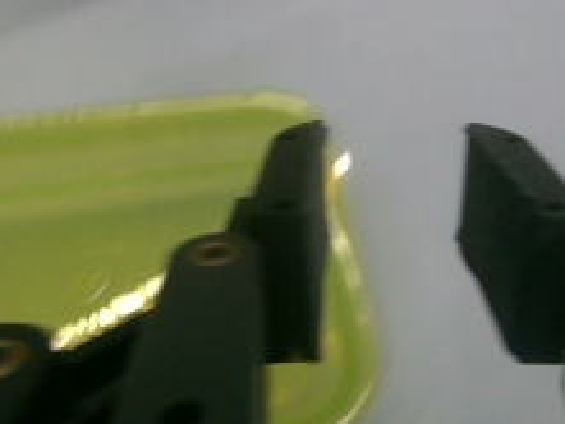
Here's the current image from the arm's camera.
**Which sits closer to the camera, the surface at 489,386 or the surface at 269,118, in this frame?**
the surface at 489,386

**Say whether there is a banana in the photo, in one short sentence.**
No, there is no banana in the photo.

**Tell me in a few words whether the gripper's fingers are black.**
Yes, they're black.

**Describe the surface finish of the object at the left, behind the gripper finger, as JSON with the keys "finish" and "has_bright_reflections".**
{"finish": "glossy", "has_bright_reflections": true}

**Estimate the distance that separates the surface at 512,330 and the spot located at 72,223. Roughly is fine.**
approximately 7 inches

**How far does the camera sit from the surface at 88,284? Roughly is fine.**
approximately 8 inches

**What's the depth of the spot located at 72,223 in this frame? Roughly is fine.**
approximately 9 inches

